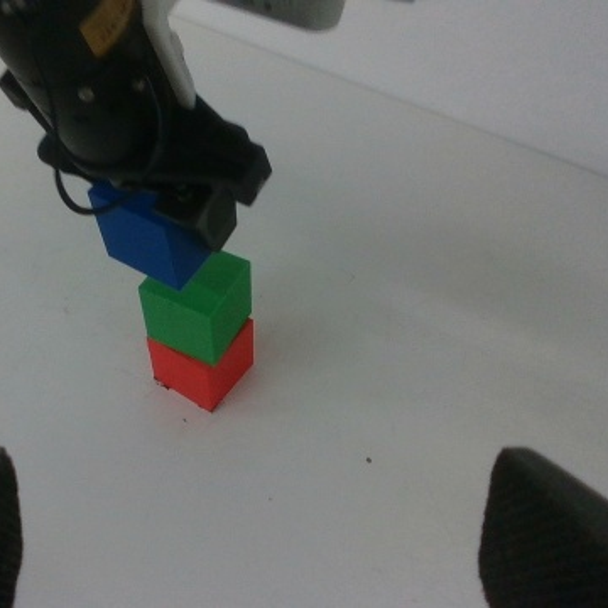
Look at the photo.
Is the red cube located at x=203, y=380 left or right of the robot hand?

Left

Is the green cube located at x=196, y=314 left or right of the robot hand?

Left

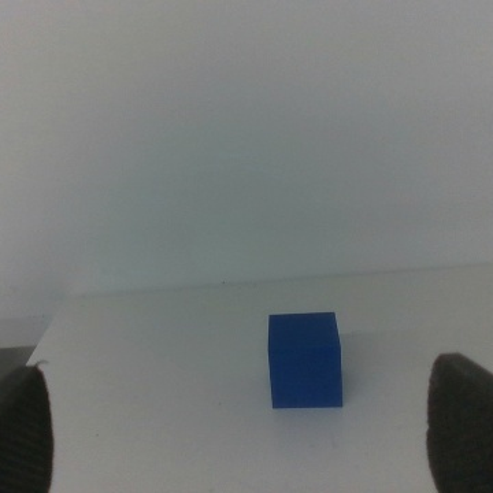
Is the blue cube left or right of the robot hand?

Right

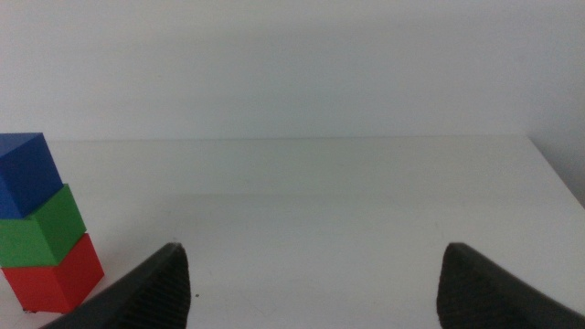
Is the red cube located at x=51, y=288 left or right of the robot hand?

Left

